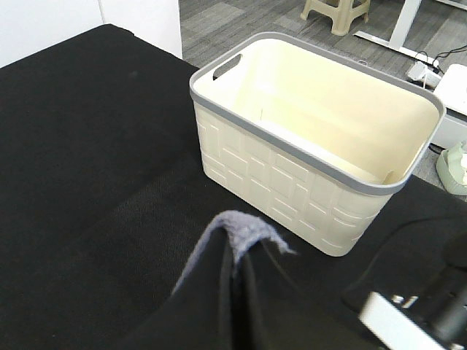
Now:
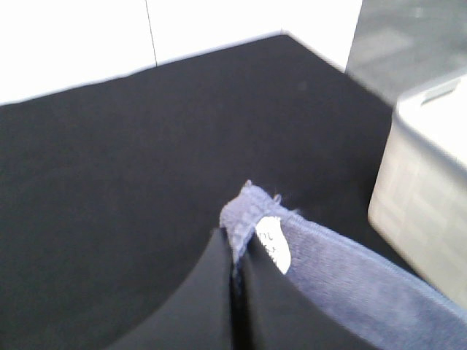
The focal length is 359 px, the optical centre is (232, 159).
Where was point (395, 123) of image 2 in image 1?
[193, 96]
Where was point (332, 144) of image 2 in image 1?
[167, 120]
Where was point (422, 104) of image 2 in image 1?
[214, 78]
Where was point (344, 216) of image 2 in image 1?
[185, 178]
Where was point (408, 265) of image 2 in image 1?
[238, 201]
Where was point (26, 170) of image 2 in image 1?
out of view
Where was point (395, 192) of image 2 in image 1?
[211, 148]
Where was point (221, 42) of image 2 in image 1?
[43, 43]
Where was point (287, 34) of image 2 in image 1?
[110, 23]
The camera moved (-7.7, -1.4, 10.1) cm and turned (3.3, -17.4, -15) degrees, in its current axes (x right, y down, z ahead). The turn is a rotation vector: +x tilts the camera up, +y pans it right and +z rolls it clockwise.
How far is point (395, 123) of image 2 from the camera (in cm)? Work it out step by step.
Match in image 1: (193, 96)
Lens distortion: small
Corrected for the turn = (193, 96) rotated by (-3.3, 17.4, 15) degrees = (317, 122)
Shift in x = 317 − 395 = -78 px
Pixels from centre = 317 − 232 = 85 px
Depth = (focal length × move right − pixels from centre × move ahead) / shift = (359 × (-7.7) − 85 × 10.1) / (-78) = (-2764.3 − 858.5) / (-78) = -3622.8 / (-78) = 46.4 cm
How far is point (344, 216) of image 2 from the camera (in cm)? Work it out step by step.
Match in image 1: (185, 178)
Lens distortion: small
Corrected for the turn = (185, 178) rotated by (-3.3, 17.4, 15) degrees = (288, 200)
Shift in x = 288 − 344 = -56 px
Pixels from centre = 288 − 232 = 56 px
Depth = (focal length × move right − pixels from centre × move ahead) / shift = (359 × (-7.7) − 56 × 10.1) / (-56) = (-2764.3 − 565.6) / (-56) = -3329.9 / (-56) = 59.5 cm
